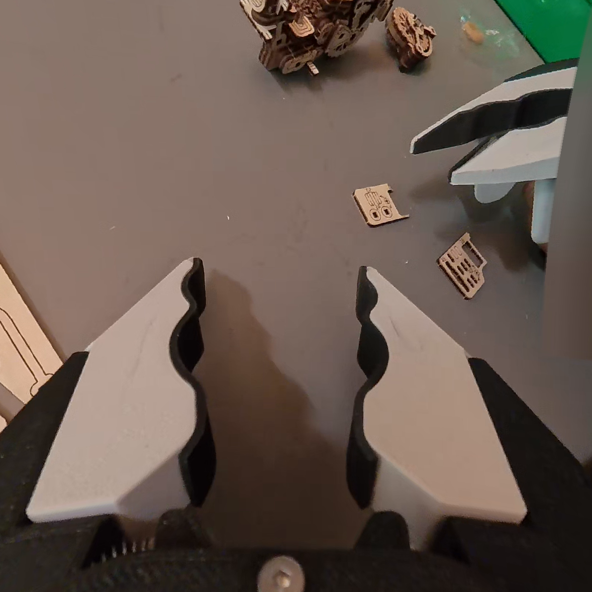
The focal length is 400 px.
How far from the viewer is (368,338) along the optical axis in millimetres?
107

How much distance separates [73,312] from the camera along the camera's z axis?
5.41 inches

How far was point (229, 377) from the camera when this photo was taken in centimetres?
15.3

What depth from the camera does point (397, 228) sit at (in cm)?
22.7

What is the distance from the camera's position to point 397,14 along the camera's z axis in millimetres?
278

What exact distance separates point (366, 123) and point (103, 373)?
219 mm

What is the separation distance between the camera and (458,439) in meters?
0.073

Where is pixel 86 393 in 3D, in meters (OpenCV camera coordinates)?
(-0.042, 0.020, 0.080)

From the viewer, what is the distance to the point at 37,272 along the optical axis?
0.450ft

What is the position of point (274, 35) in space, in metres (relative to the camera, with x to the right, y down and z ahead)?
(-0.011, -0.128, 0.203)

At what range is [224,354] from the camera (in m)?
0.156

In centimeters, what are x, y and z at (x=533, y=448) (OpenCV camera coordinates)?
(4.2, 2.7, 7.2)

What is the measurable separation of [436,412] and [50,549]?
6.7 centimetres

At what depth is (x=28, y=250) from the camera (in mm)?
139
